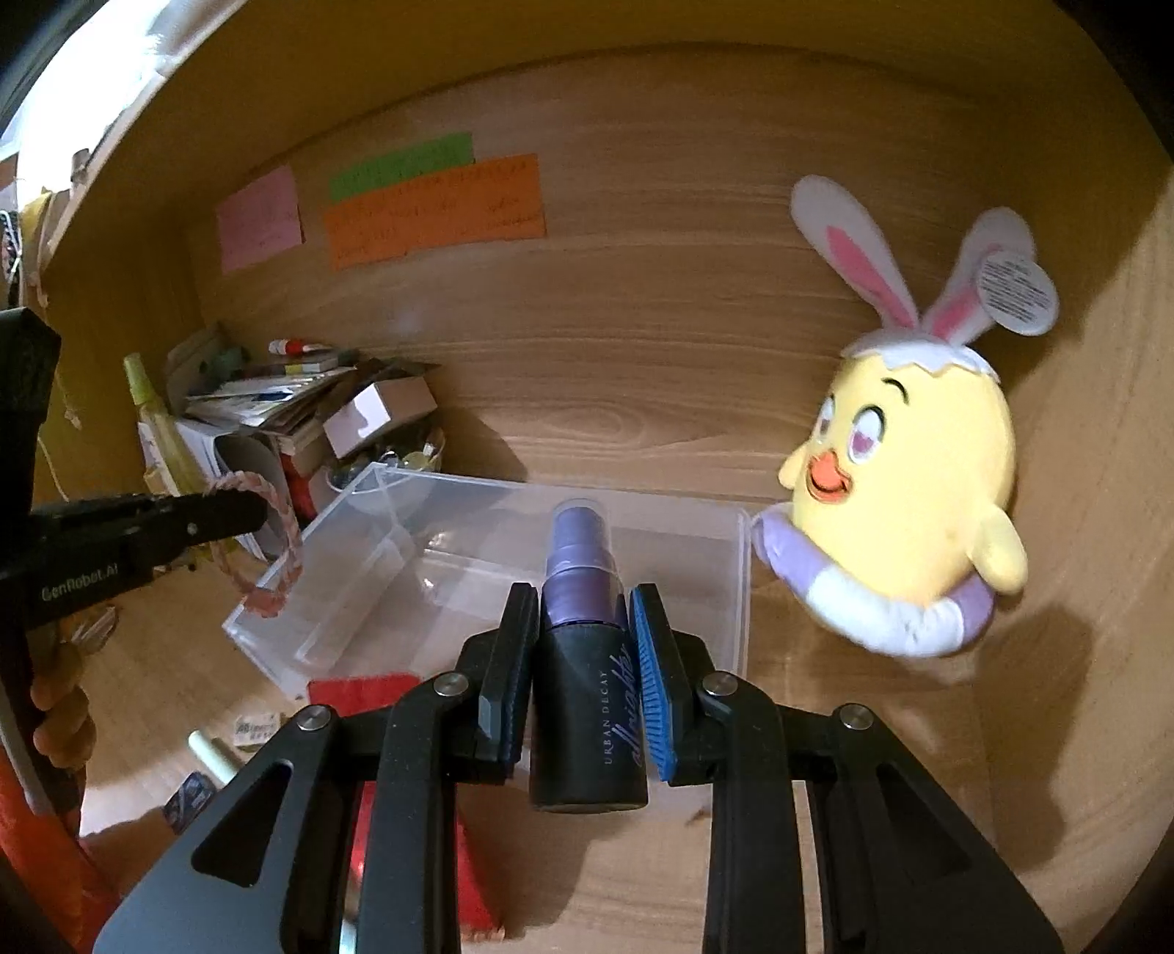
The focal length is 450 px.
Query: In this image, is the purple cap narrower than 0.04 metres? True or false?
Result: True.
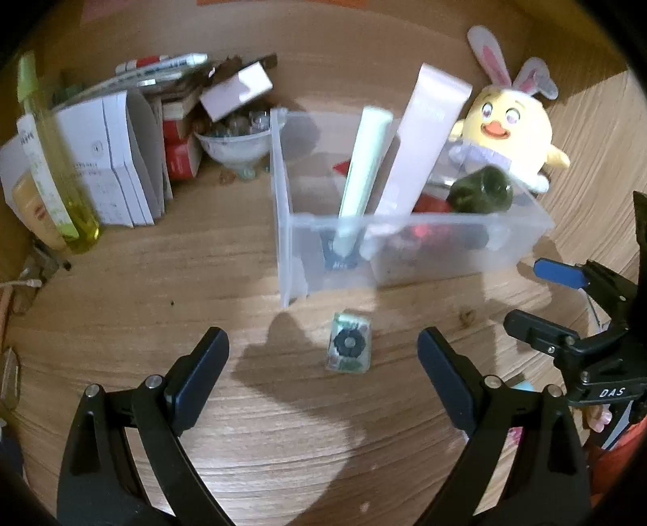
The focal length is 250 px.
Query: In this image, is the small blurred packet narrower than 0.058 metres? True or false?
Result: True.
